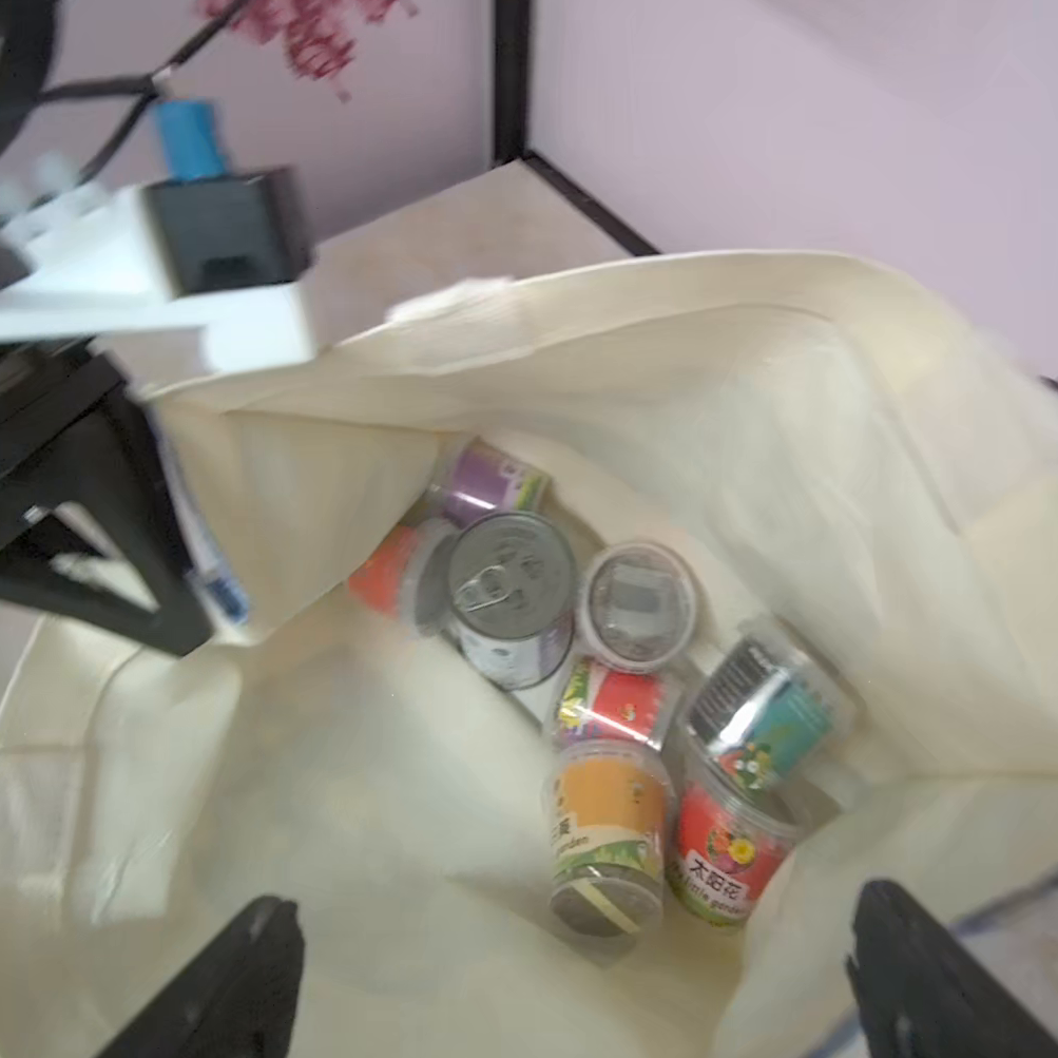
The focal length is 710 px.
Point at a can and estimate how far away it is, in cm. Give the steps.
Location: (514, 558)
Opposite edges: (449, 601), (573, 601)
Apparent size = 573 - 449 = 124 px
Actual size ~ 6.9 cm
Depth = focal length * actual size / apparent size = 710 * 6.9 / 124 = 39.5 cm
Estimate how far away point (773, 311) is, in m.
0.22
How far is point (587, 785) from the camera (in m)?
0.36
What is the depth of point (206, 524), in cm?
23.8
